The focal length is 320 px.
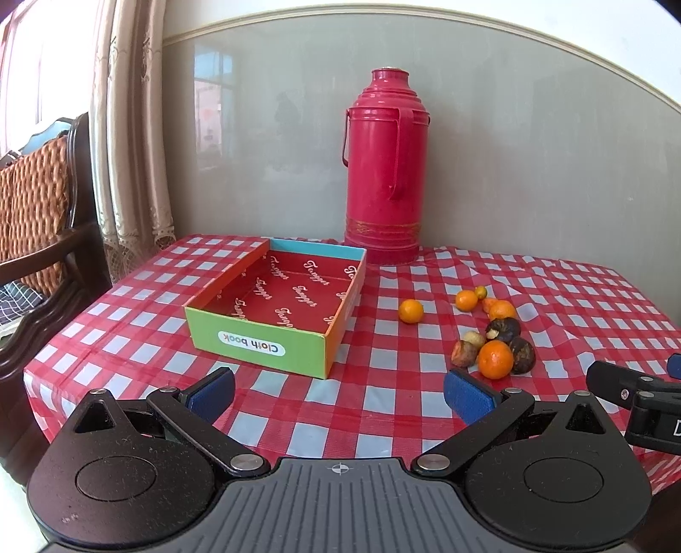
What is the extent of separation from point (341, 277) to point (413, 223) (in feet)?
0.58

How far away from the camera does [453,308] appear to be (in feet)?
1.50

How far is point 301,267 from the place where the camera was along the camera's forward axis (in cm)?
53.9

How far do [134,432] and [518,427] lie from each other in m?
0.11

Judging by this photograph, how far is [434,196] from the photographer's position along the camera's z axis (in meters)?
0.67

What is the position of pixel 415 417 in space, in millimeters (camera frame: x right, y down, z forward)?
(71, 117, 281)

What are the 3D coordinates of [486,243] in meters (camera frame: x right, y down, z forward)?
(0.349, -0.120, 0.694)

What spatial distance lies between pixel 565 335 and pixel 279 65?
76.1cm

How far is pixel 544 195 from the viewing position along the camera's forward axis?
2.018ft

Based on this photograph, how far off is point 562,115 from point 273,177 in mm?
712

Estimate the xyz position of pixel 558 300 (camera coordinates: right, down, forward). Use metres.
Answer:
(0.400, 0.011, 0.482)

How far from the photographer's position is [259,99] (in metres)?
0.61

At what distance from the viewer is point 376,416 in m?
0.28

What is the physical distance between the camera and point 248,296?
46.9cm

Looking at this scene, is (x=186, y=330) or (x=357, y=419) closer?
(x=357, y=419)

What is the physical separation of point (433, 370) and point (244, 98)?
27.17 inches

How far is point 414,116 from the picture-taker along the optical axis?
47.0cm

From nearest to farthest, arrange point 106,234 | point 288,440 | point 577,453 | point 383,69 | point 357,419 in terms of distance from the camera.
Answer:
point 577,453, point 288,440, point 357,419, point 383,69, point 106,234

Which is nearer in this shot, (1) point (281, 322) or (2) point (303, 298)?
(1) point (281, 322)

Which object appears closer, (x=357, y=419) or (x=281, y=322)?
(x=357, y=419)

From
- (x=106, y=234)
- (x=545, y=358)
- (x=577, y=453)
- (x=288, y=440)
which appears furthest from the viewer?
(x=106, y=234)

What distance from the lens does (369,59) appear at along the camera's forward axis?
1.789 ft

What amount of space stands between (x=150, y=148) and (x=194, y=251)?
0.30m
